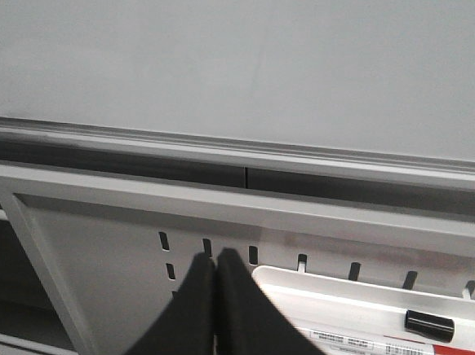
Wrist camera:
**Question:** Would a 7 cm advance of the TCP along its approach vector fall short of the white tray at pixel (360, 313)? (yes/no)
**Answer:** Yes.

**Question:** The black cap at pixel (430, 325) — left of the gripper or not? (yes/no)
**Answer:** No.

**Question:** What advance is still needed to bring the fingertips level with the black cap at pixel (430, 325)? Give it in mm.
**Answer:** 141 mm.

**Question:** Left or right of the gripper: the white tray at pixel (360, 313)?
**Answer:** Right.

